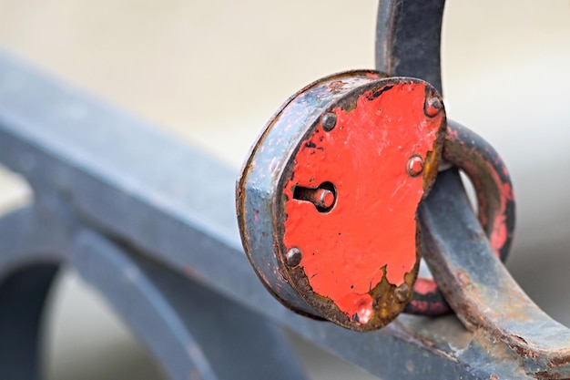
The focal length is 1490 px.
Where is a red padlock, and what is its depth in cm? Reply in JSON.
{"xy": [342, 195], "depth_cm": 41.4}
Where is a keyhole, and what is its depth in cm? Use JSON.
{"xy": [318, 196], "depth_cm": 40.8}
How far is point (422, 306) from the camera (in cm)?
45.8
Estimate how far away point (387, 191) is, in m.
0.426
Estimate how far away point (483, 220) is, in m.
0.476
